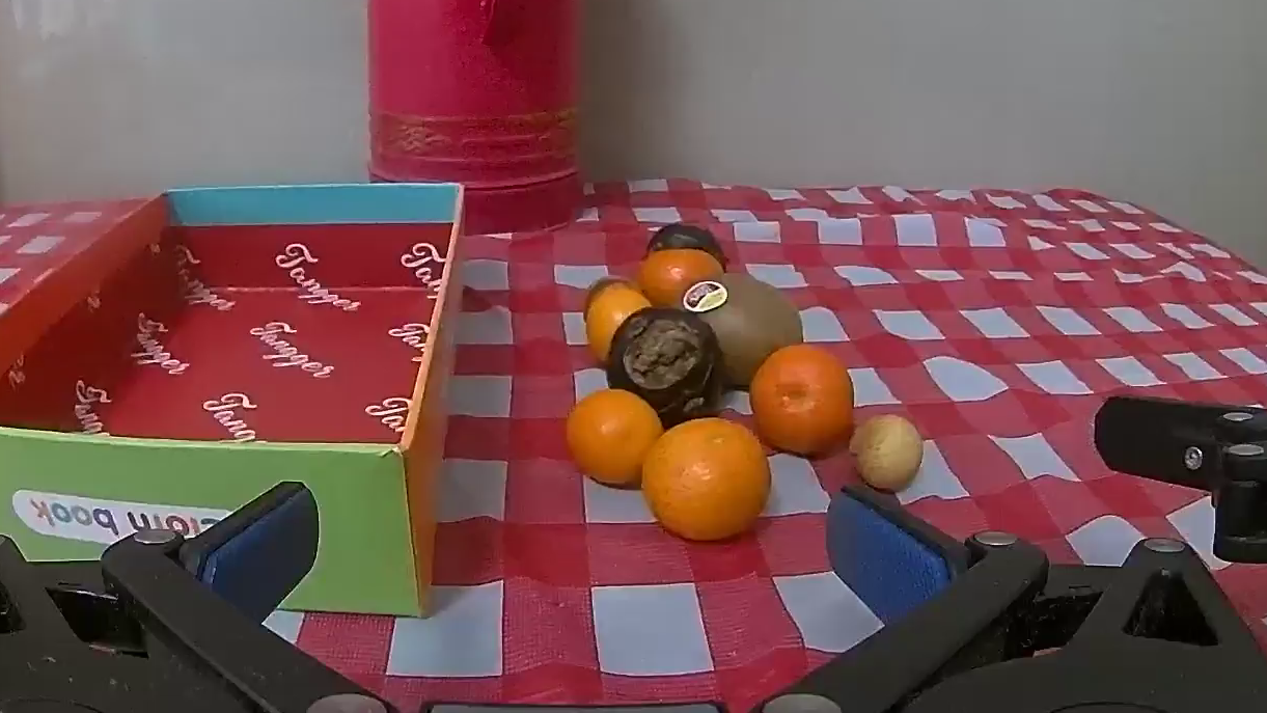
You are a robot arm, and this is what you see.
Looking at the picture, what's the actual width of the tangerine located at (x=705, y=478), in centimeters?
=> 3.9 cm
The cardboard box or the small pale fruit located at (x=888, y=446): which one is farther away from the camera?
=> the cardboard box
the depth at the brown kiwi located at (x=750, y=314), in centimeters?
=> 30.5 cm
